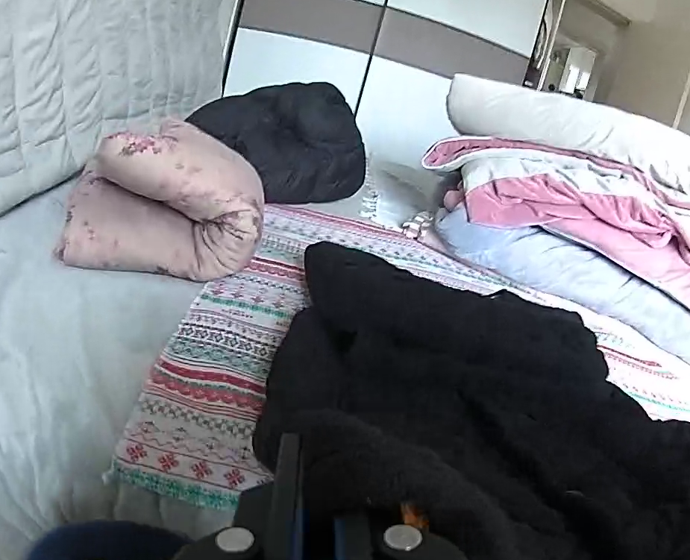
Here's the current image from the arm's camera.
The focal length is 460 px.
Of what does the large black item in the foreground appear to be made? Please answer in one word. Fabric
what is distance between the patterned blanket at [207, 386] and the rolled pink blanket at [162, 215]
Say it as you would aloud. twenty-eight centimetres
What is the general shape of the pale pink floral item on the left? A thick, folded roll
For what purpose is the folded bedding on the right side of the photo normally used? Keeping warm while sleeping
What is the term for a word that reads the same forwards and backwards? Such a word is called a palindrome.
